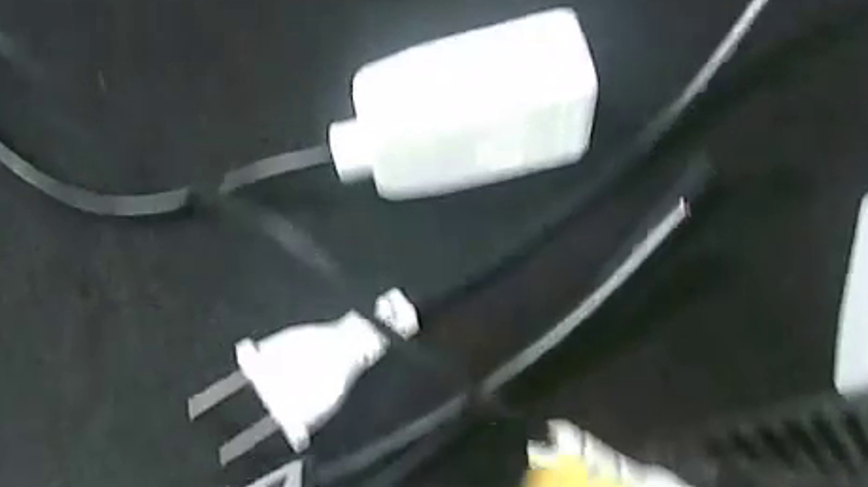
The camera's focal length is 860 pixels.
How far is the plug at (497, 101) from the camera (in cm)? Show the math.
Real size ≈ 5.6 cm
Edge pixels: (331, 143), (594, 78)
Apparent size = √((594 − 331)² + (143 − 78)²) = 271 px
Depth = focal length × real size ÷ apparent size = 860 × 5.6 ÷ 271 = 17.8 cm
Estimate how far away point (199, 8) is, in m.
0.218
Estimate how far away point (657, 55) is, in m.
0.203
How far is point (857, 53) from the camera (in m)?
0.199
